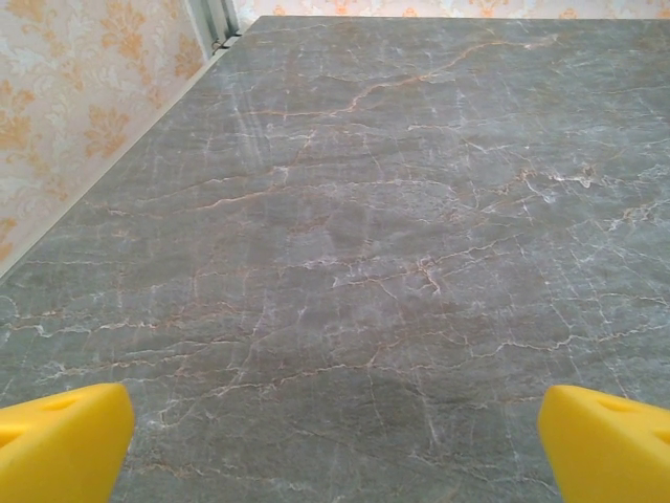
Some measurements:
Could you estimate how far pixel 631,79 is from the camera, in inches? 11.2 in
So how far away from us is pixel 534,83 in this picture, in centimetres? 29.6 cm
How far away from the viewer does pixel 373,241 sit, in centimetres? 21.5 cm
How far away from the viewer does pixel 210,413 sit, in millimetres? 167 mm
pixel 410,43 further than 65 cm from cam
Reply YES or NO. NO
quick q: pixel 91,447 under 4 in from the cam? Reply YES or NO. YES
